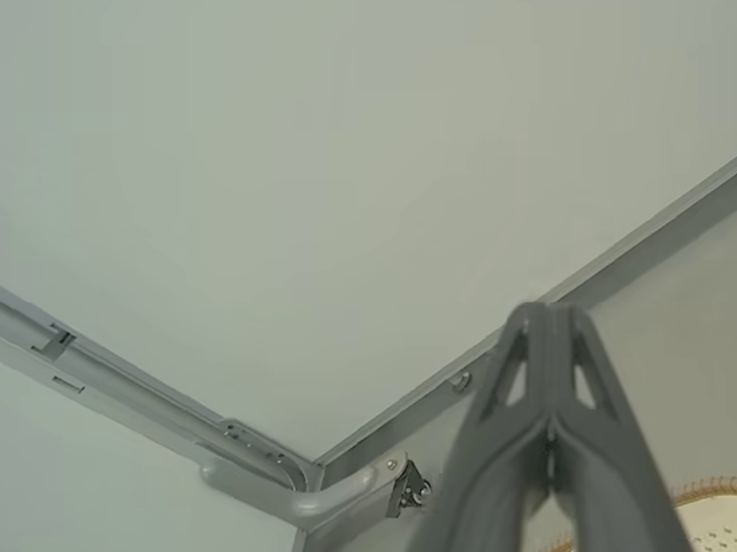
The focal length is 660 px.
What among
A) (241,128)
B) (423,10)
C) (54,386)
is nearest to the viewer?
(423,10)

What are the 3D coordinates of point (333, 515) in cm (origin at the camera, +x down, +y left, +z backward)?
(33.1, 4.4, -94.6)

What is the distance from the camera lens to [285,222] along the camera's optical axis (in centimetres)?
83.8

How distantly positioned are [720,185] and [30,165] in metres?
0.801

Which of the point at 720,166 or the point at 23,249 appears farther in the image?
the point at 23,249

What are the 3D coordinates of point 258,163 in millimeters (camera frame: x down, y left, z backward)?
(-128, 120, -796)

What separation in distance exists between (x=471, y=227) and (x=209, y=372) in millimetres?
440

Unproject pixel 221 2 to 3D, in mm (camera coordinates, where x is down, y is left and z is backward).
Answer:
(-273, 142, -697)

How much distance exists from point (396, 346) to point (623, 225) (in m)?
0.354

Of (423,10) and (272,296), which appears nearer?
(423,10)

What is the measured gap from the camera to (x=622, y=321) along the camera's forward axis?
2.629 ft

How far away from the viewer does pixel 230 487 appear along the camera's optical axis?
937 millimetres

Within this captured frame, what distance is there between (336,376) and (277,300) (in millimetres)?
149

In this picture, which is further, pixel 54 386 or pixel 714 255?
pixel 54 386

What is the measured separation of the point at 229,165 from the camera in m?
0.804

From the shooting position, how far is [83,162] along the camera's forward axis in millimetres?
828

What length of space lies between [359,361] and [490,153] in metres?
0.368

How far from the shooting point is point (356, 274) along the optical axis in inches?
34.07

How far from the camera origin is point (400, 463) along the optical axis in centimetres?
89.3

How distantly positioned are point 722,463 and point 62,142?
2.556 feet

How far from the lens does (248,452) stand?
1030mm

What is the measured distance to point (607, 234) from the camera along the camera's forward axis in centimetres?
77.6

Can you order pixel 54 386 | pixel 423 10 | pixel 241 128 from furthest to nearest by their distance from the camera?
1. pixel 54 386
2. pixel 241 128
3. pixel 423 10
